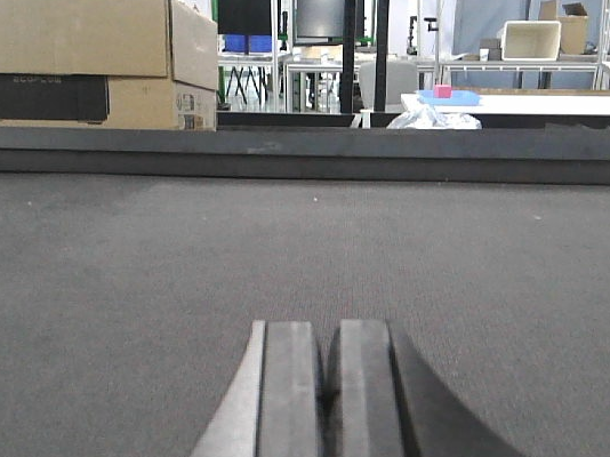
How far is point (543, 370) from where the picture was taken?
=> 15.6 in.
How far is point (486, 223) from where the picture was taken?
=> 27.1 in.
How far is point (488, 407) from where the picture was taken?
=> 14.2 in.
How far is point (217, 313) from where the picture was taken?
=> 18.9 in.
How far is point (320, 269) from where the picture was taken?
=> 22.2 in.
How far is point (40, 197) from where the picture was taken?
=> 33.2 in.
